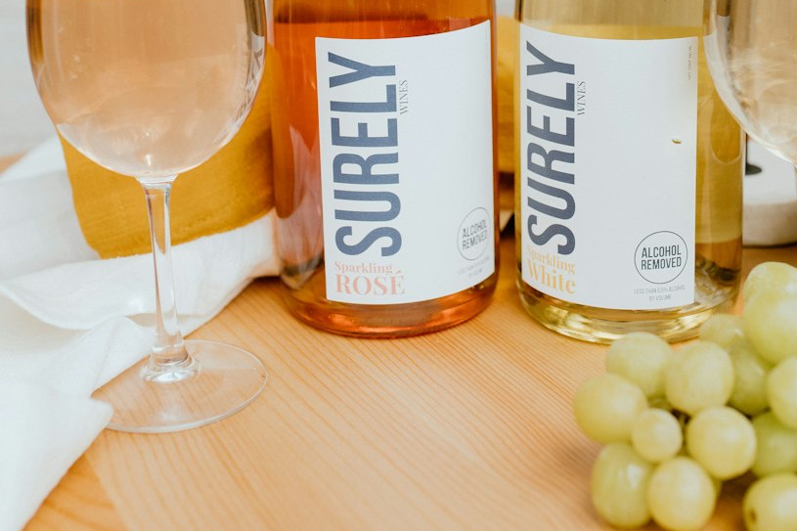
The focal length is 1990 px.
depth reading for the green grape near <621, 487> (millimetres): 596
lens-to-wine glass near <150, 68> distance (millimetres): 644
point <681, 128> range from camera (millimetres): 702
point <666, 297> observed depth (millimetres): 713
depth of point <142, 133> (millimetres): 655
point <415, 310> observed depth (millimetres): 727
